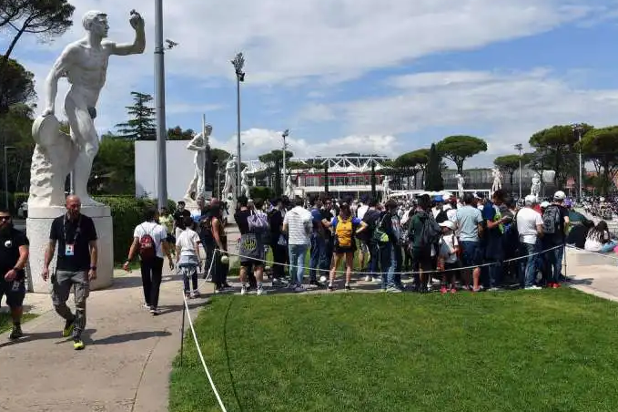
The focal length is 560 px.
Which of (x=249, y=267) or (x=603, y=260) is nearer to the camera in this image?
(x=249, y=267)

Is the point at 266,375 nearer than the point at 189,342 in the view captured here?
Yes

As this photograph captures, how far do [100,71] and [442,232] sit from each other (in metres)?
6.29

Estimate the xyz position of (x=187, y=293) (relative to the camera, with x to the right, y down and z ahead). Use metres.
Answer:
(-1.80, 1.29, 8.35)

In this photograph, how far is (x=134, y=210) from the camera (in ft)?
49.7

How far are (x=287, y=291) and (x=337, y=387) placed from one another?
4657mm

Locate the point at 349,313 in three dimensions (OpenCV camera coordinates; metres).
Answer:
(0.50, 1.34, 7.11)

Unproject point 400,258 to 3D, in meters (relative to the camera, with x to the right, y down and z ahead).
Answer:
(1.55, 0.88, 9.60)

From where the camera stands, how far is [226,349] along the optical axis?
5.51 metres

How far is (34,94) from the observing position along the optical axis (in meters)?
52.2

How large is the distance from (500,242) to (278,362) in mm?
5038

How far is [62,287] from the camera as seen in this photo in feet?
18.8

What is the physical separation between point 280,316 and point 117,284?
159 inches

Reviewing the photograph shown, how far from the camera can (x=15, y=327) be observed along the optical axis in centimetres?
599

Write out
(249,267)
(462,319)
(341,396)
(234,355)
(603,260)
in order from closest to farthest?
(341,396) → (234,355) → (462,319) → (249,267) → (603,260)

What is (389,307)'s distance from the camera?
7414 millimetres

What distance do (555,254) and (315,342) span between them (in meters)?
5.15

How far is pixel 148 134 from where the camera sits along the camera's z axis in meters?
70.0

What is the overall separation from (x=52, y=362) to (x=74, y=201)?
5.14ft

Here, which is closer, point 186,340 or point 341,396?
point 341,396

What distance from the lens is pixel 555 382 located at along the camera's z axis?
15.1 feet

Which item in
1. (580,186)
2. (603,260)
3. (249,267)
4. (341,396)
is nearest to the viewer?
(341,396)

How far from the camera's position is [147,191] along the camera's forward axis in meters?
33.2
